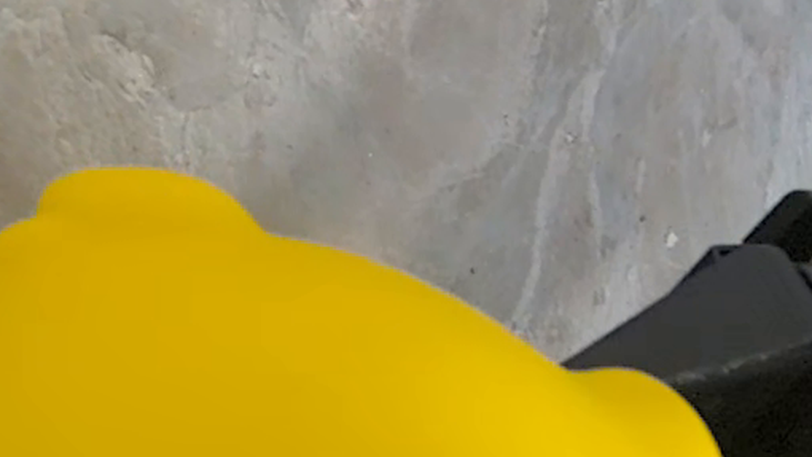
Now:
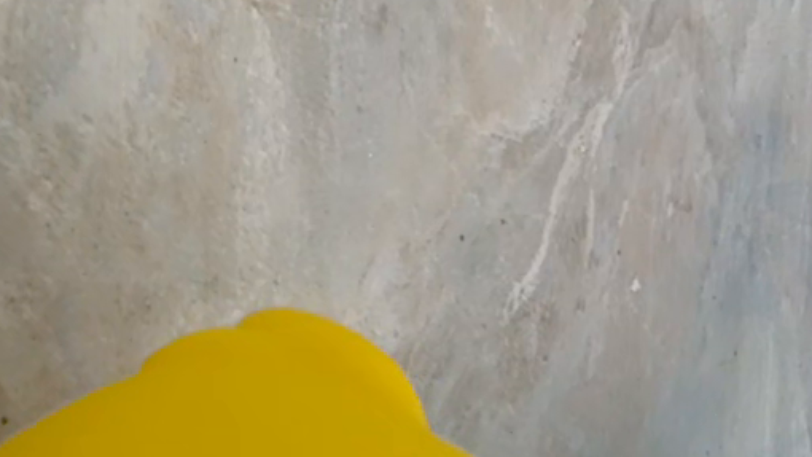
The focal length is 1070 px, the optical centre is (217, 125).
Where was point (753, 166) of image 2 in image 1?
out of view
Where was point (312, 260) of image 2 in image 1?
hidden
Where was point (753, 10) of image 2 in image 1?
out of view
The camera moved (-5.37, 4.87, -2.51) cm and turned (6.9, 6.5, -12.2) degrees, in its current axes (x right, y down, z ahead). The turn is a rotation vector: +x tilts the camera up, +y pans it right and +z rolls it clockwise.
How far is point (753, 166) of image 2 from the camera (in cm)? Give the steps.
Match in image 1: out of view, so can't triangulate
Depth ≈ 50.2 cm
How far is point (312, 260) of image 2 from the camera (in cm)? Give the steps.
Match in image 1: hidden, so can't triangulate
Depth ≈ 21.0 cm
